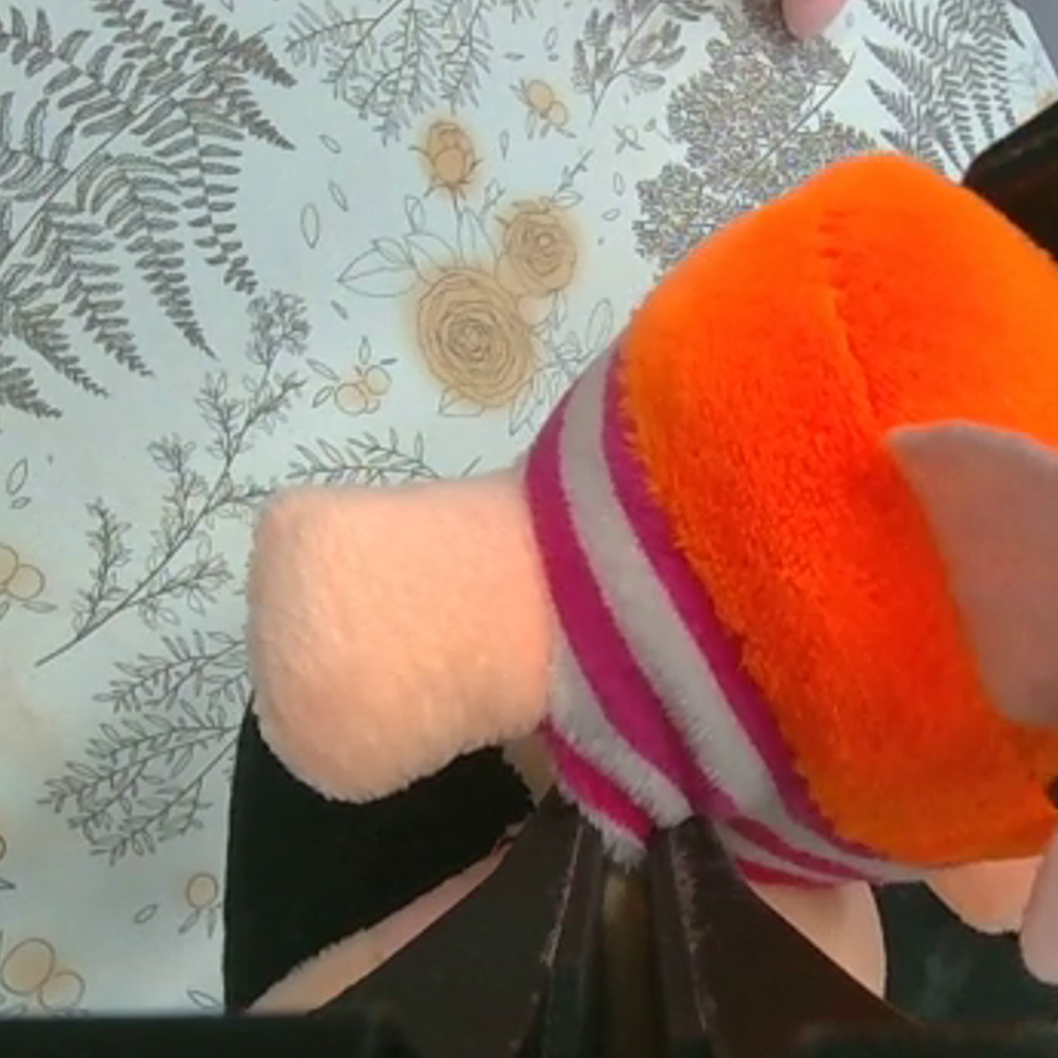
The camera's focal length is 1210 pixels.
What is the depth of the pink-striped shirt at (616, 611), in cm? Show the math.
Actual size ≈ 5.0 cm
Edges: (527, 455), (770, 882)
Size in pixels = √((770 - 527)² + (882 - 455)²) = 491 px
Depth = focal length · actual size / size in pixels = 1210 · 5.0 / 491 = 12.3 cm
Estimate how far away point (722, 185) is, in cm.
43.6
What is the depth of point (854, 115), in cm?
48.4
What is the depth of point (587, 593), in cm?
11.3
